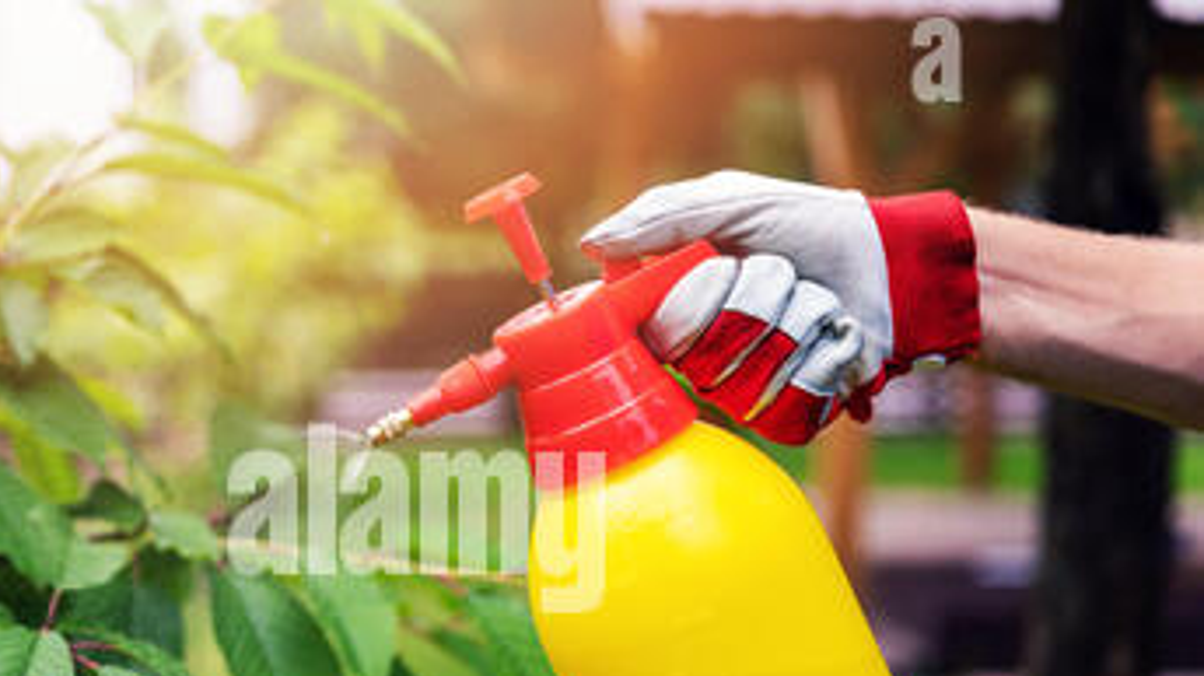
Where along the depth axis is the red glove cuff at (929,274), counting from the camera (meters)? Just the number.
0.965

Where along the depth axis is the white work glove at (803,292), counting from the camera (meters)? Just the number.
0.923

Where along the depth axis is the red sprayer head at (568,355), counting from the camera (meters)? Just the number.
0.875

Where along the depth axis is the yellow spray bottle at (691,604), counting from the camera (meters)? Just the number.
0.843

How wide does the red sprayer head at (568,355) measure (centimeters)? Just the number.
15.4

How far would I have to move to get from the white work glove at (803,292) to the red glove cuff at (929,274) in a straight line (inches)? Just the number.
3.1

